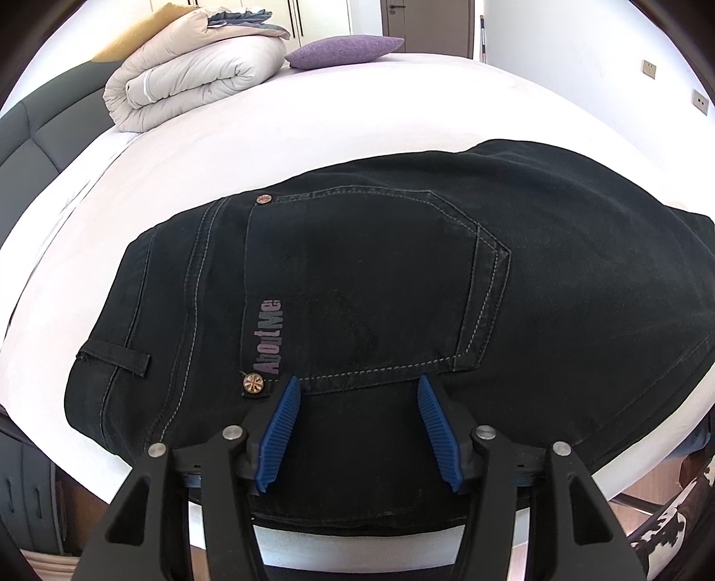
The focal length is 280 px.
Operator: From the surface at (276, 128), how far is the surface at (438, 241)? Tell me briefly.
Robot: Best guess: 343 millimeters.
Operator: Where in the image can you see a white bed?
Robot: (358, 112)
